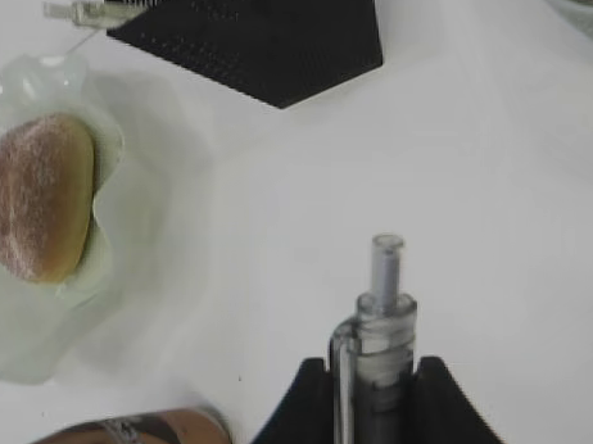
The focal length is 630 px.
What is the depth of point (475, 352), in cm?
27.6
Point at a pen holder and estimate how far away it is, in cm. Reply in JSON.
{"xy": [276, 30], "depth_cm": 27.8}
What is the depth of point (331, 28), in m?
0.289
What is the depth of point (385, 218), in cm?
31.0
